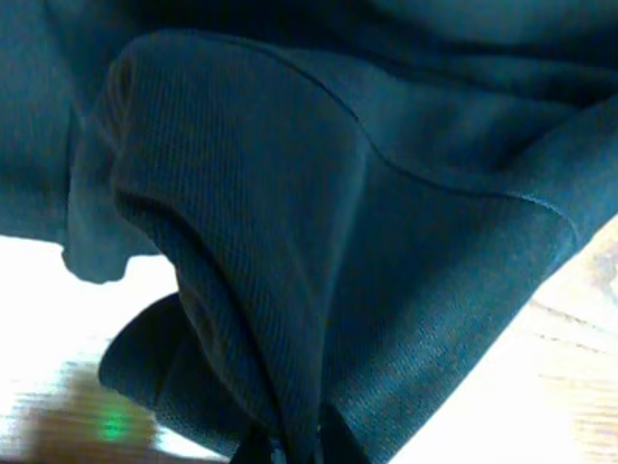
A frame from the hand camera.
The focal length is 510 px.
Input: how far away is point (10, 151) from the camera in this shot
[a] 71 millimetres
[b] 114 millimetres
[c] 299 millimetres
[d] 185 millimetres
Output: d
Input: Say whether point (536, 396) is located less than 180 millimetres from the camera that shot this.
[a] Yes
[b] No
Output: b
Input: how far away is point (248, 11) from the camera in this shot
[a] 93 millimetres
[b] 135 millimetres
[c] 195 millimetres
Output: c
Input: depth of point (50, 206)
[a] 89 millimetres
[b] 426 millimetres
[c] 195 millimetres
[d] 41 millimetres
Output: c
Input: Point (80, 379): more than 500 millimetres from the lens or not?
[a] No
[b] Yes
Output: a
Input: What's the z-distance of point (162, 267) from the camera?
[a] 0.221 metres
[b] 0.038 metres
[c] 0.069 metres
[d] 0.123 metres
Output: a
